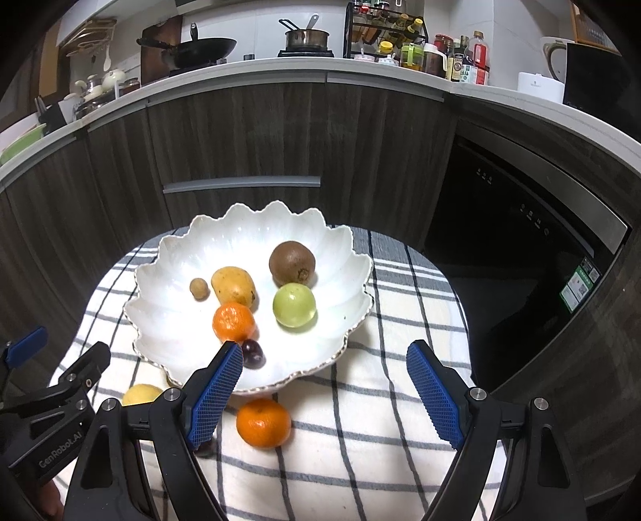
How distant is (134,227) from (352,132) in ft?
3.155

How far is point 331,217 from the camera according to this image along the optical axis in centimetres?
85.9

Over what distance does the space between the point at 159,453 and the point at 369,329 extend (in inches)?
10.47

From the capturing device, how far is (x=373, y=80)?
536mm

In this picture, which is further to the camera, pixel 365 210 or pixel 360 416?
pixel 365 210

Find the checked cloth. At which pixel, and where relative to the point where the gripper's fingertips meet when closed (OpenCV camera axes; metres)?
(361, 441), offset (0.035, 0.120, 0.061)

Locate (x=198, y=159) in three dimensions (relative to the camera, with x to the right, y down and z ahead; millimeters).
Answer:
(-416, -382, 689)

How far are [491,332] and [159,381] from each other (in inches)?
25.67

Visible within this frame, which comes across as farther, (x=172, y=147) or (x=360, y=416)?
(x=172, y=147)

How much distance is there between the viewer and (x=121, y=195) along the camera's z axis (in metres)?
0.734

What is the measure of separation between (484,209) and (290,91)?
2.021 feet

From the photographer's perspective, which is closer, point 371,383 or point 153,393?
point 153,393

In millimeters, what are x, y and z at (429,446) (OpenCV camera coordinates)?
(104, 167, 180)

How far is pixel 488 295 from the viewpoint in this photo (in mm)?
508

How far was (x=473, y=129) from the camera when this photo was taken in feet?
1.619

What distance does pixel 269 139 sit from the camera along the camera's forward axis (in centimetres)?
66.7

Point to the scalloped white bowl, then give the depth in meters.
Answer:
[180,245], 0.311 meters

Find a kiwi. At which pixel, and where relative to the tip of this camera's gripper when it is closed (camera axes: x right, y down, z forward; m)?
(291, 263), offset (-0.037, -0.048, 0.161)

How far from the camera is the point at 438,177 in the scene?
73.8 cm

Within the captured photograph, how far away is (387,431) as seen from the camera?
0.197 metres
